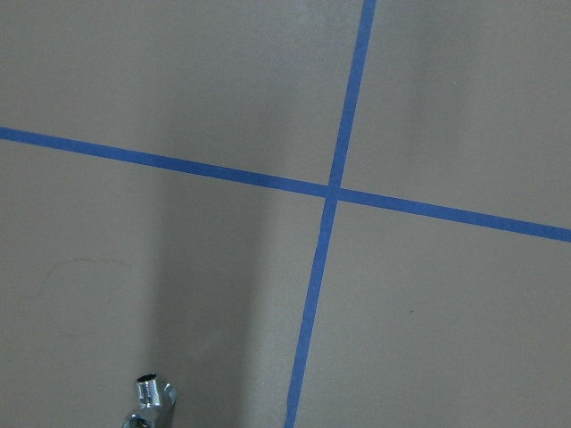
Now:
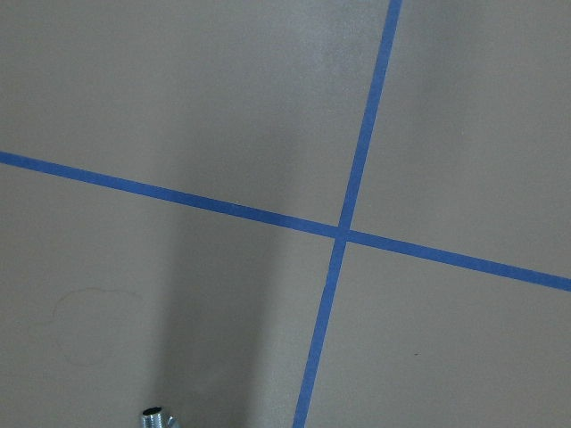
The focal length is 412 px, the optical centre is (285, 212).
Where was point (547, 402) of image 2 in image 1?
[545, 354]
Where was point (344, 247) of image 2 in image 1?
[335, 206]
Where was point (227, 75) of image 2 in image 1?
[205, 30]
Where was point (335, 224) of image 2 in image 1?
[325, 183]
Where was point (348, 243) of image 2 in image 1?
[339, 202]
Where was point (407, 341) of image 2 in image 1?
[402, 299]
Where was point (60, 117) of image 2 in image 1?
[34, 83]
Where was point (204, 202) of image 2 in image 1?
[189, 166]
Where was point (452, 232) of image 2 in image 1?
[446, 186]
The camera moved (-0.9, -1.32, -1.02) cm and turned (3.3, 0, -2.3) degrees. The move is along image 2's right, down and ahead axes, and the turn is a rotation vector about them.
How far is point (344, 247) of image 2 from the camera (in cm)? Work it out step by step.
Same point in image 1: (335, 206)
Lens distortion: small
With the camera's turn undone = (335, 206) rotated by (-3.3, 0, 2.3) degrees = (335, 232)
Parallax in y = 232 - 247 = -15 px
Pixels from centre = 232 - 212 = 20 px
Depth = (focal length * move down - pixels from centre * move ahead) / parallax = (412 * (-1.32) - 20 * (-1.02)) / (-15) = (-543.84 - (-20.4)) / (-15) = -523.44 / (-15) = 34.9 cm
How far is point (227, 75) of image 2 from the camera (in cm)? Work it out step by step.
Same point in image 1: (205, 30)
Lens distortion: small
With the camera's turn undone = (205, 30) rotated by (-3.3, 0, 2.3) degrees = (214, 55)
Parallax in y = 55 - 75 = -20 px
Pixels from centre = 55 - 212 = -157 px
Depth = (focal length * move down - pixels from centre * move ahead) / parallax = (412 * (-1.32) - (-157) * (-1.02)) / (-20) = (-543.84 - 160.14) / (-20) = -703.98 / (-20) = 35.2 cm
